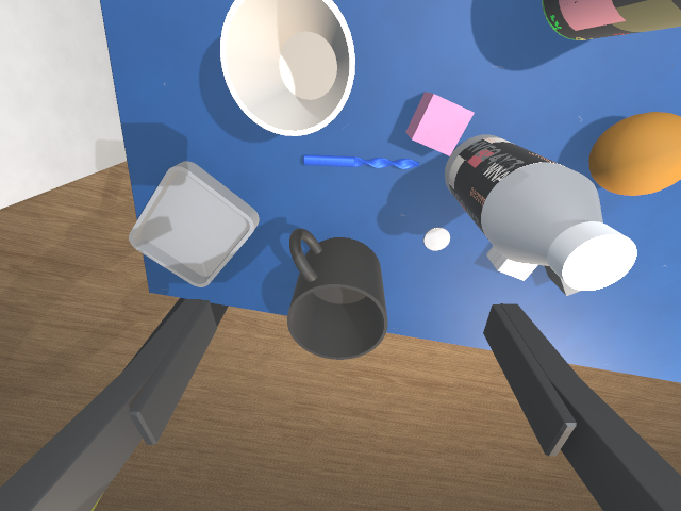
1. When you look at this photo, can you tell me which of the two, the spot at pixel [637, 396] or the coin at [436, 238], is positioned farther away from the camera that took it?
spot at pixel [637, 396]
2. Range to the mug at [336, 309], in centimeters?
34.3
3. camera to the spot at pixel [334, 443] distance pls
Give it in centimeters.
179.6
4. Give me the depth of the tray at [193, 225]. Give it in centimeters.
30.8
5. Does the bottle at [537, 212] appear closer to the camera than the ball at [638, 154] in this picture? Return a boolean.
True
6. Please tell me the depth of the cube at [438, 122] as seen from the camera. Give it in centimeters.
22.4
